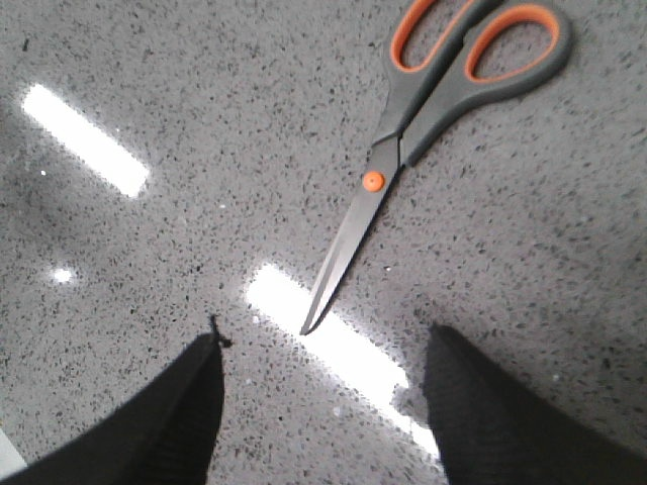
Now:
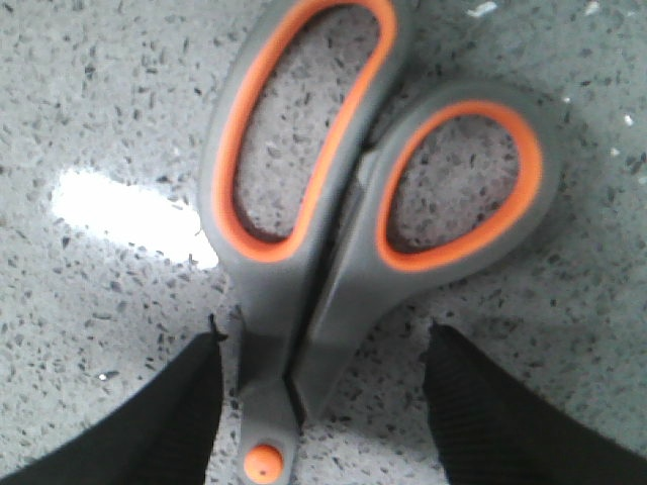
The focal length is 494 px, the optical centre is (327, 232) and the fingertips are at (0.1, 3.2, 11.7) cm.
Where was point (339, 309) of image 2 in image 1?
[435, 100]
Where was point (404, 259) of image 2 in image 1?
[478, 79]
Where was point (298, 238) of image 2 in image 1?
[425, 63]
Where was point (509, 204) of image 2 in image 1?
[543, 54]
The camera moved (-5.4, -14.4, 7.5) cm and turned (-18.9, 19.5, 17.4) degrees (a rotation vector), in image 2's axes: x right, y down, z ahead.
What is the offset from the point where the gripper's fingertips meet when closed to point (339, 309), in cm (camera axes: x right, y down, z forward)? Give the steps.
In image 1: (435, 100)
Lens distortion: small
With the camera's turn undone = (435, 100) rotated by (18.9, -19.5, -17.4) degrees = (190, -103)
Disparity in y = -103 − 309 = -412 px
Pixels from centre = -103 − 232 = -335 px
Depth = (focal length × move down − pixels from centre × move ahead) ÷ disparity = (494 × (-14.4) − (-335) × 7.5) ÷ (-412) = (-7113.6 − (-2512.5)) ÷ (-412) = -4601.1 ÷ (-412) = 11.2 cm
Right of the camera = (x − centre x) × depth ÷ focal length = (339 − 327) × 11.2 ÷ 494 = 0.3 cm
Down from the camera = (y − centre y) × depth ÷ focal length = (309 − 232) × 11.2 ÷ 494 = 1.7 cm
Offset = (right, down, depth) − fingertips = (0.3, 1.7, 11.2) − (0.1, 3.2, 11.7) = (0.2, -1.5, -0.5) cm
Would closing now pinch that exact spot? maybe
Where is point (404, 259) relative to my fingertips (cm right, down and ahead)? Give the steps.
In image 1: (478, 79)
Lens distortion: small
With the camera's turn undone = (478, 79) rotated by (18.9, -19.5, -17.4) degrees = (230, -139)
Disparity in y = -139 − 259 = -398 px
Pixels from centre = -139 − 232 = -371 px
Depth = (focal length × move down − pixels from centre × move ahead) ÷ disparity = (494 × (-14.4) − (-371) × 7.5) ÷ (-398) = (-7113.6 − (-2782.5)) ÷ (-398) = -4331.1 ÷ (-398) = 10.9 cm
Right of the camera = (x − centre x) × depth ÷ focal length = (404 − 327) × 10.9 ÷ 494 = 1.7 cm
Down from the camera = (y − centre y) × depth ÷ focal length = (259 − 232) × 10.9 ÷ 494 = 0.6 cm
Offset = (right, down, depth) − fingertips = (1.7, 0.6, 10.9) − (0.1, 3.2, 11.7) = (1.6, -2.6, -0.8) cm
Would closing now pinch that exact spot? no
